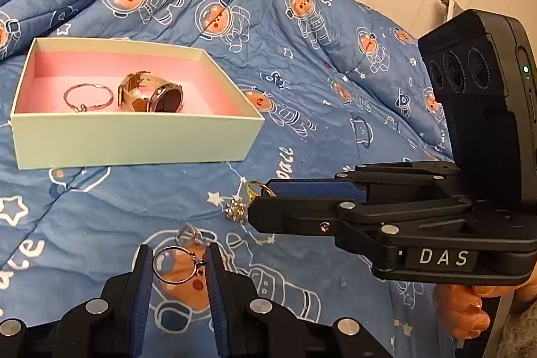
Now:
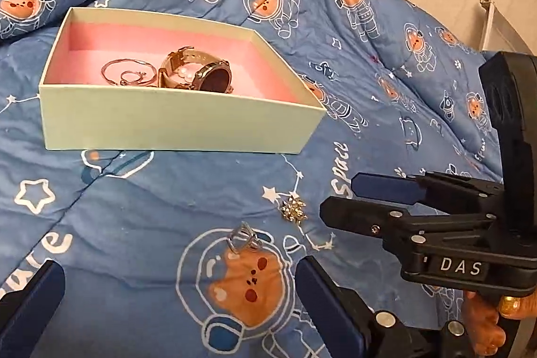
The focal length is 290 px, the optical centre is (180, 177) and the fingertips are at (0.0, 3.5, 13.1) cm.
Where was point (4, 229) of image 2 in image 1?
out of view
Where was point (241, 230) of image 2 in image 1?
[187, 230]
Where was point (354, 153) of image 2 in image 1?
[299, 156]
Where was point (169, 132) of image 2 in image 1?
[124, 149]
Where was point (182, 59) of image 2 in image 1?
[138, 81]
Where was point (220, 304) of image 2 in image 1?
[170, 292]
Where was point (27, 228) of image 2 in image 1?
[6, 237]
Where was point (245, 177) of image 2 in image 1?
[191, 184]
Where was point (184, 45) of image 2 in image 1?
[138, 70]
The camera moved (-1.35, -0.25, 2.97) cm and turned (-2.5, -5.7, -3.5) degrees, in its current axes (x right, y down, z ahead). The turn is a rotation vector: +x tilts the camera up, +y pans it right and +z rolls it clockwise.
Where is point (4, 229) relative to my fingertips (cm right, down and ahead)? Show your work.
Match in image 1: out of view, so can't triangulate
Depth by eye ≈ 12.7 cm
Right of the camera ≈ -9.0 cm
Down from the camera ≈ 2.7 cm
From the fingertips = (right, down, depth) - fingertips = (-9.0, 2.7, 12.7) - (0.0, 3.5, 13.1) = (-9.0, -0.8, -0.4) cm
Between the fingers? no
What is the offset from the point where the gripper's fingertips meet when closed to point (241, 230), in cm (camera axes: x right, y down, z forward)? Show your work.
Match in image 1: (187, 230)
Lens distortion: small
Corrected for the turn = (187, 230) rotated by (2.5, 5.7, 3.5) degrees = (213, 219)
Disparity in x = 213 - 241 = -28 px
Pixels from centre = 213 - 180 = 33 px
Depth = (focal length × move right - pixels from centre × move ahead) / disparity = (290 × (-1.35) - 33 × 2.97) / (-28) = (-391.5 - 98.01) / (-28) = -489.51 / (-28) = 17.5 cm
Right of the camera ≈ 3.8 cm
Down from the camera ≈ 3.3 cm
From the fingertips = (right, down, depth) - fingertips = (3.8, 3.3, 17.5) - (0.0, 3.5, 13.1) = (3.8, -0.2, 4.4) cm
Between the fingers? no
